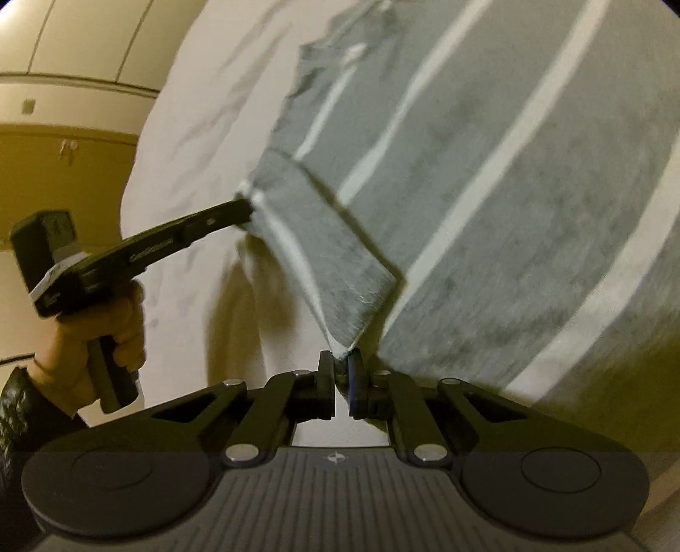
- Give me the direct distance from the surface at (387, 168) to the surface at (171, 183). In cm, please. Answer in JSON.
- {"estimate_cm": 33.8}
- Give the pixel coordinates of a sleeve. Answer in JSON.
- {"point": [323, 242]}
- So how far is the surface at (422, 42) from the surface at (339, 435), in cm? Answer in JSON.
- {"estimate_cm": 23.5}
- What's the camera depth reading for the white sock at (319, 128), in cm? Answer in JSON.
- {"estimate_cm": null}
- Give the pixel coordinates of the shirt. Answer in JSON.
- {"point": [510, 149]}
